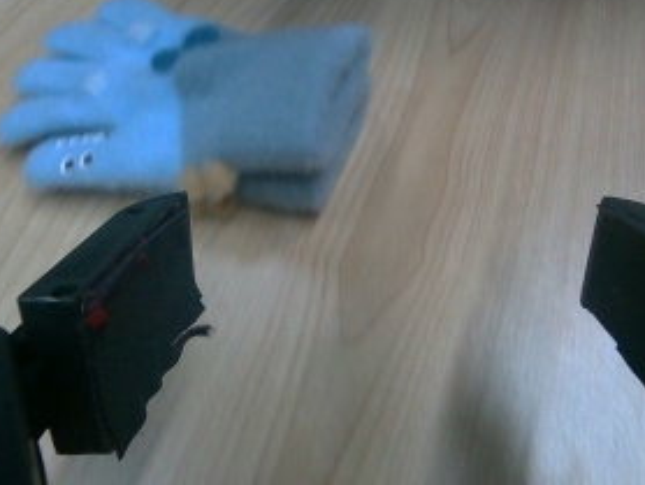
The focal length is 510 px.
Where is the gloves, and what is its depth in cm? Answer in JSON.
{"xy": [200, 121], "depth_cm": 15.5}
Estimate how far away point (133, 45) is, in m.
0.181
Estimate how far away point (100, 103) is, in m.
0.168
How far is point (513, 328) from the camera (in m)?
0.135
